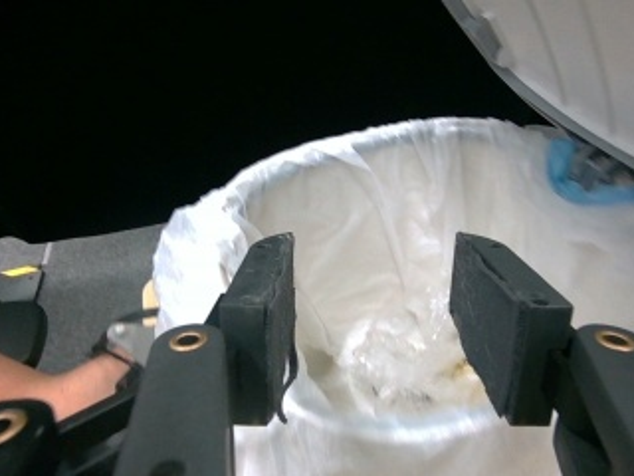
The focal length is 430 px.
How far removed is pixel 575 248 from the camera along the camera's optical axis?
0.216m

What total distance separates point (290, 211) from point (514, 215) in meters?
0.140

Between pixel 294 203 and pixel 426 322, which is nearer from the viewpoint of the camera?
pixel 294 203

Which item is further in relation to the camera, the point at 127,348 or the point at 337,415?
the point at 127,348

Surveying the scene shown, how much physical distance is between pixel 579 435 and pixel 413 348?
28.4cm

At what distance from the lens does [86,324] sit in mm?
1402

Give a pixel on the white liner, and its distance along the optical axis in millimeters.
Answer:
(430, 288), 345 millimeters

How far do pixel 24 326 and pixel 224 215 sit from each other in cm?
33.4

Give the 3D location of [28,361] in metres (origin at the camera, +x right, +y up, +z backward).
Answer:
(-0.261, -0.113, -0.400)

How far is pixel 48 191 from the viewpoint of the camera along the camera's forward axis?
3.640 feet

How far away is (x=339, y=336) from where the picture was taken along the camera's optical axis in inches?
13.72

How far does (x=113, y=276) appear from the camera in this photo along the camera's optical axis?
5.053ft

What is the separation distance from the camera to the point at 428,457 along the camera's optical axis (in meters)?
0.135

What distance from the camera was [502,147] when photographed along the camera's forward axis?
0.258 m

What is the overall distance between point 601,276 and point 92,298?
5.134ft

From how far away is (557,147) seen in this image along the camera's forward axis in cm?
23.4

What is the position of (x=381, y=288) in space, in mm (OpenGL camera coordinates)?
(52, -41, -346)

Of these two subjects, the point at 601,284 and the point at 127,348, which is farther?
the point at 127,348
